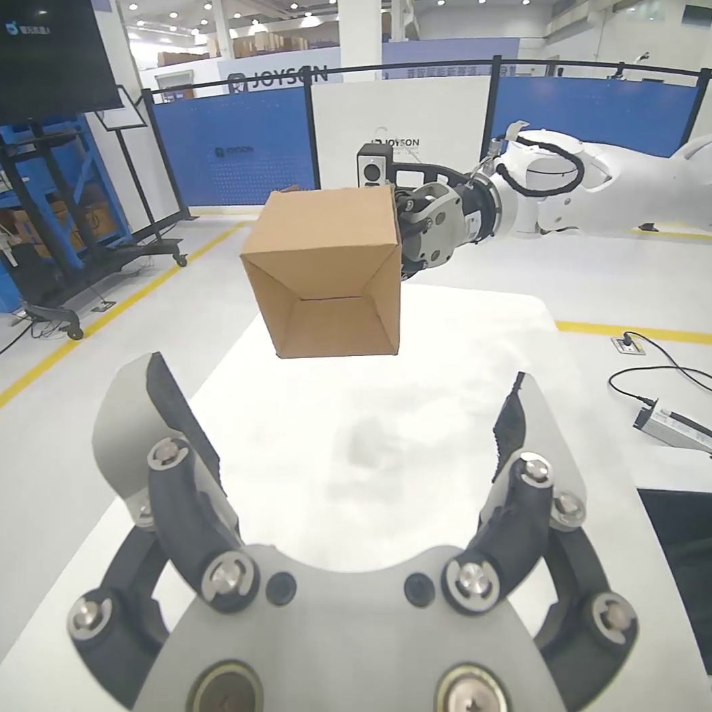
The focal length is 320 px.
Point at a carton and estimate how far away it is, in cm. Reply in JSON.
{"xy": [323, 270], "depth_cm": 17.4}
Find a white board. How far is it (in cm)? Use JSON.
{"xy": [408, 114], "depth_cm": 245.4}
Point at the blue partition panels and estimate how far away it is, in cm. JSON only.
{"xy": [246, 145], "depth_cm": 281.7}
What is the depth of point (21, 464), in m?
1.111
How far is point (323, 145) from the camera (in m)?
2.707
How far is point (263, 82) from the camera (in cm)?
255.1
